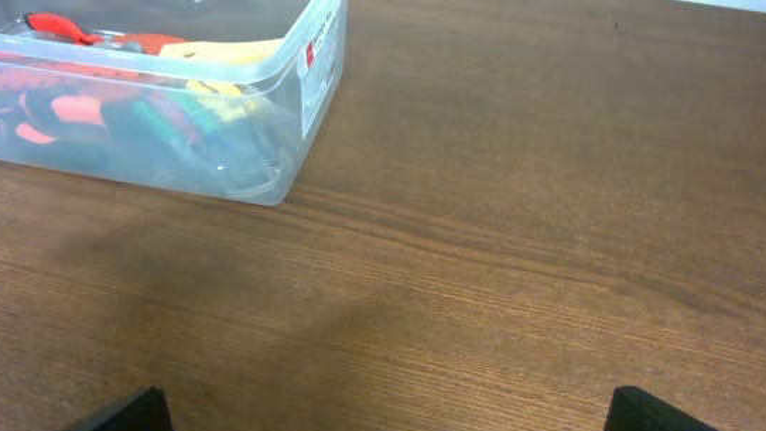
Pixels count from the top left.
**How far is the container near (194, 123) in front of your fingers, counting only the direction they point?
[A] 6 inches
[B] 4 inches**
A

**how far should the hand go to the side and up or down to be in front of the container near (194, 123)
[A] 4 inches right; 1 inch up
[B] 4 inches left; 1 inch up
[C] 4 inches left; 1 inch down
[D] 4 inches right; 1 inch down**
B

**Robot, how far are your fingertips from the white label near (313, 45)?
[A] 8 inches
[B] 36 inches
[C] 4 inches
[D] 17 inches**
A

